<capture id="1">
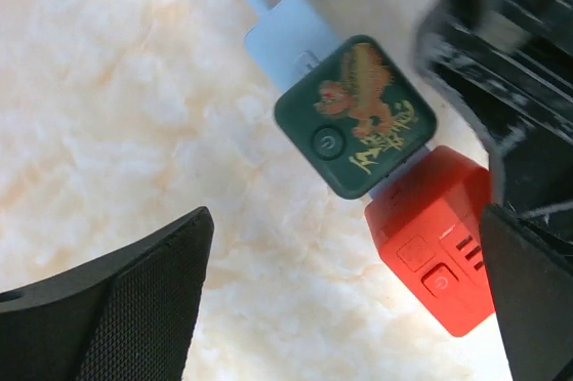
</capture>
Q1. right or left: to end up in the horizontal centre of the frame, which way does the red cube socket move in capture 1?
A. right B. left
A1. B

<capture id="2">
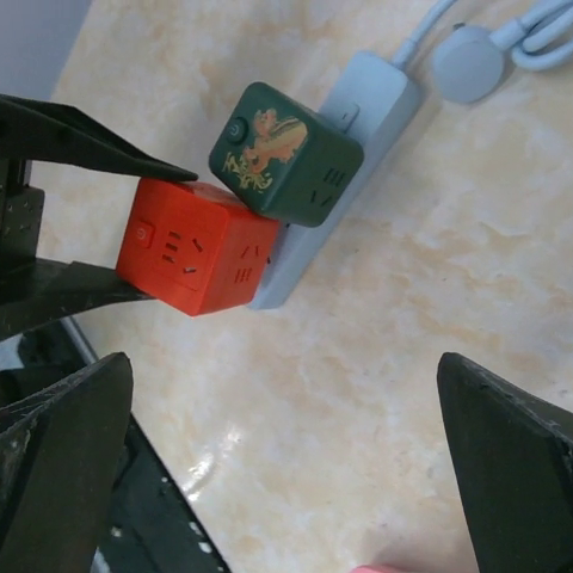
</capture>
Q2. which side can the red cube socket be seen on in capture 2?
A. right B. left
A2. B

